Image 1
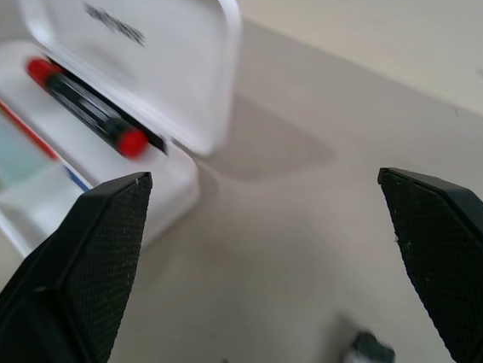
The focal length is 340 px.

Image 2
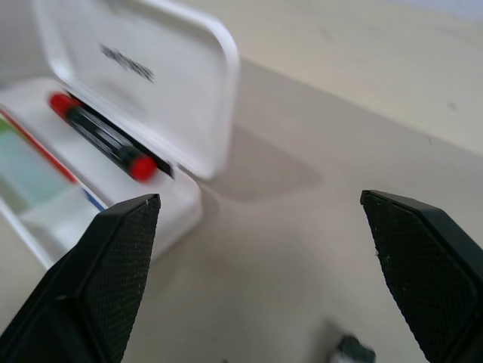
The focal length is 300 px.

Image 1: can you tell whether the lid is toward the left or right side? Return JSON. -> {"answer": "left"}
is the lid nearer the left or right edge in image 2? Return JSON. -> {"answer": "left"}
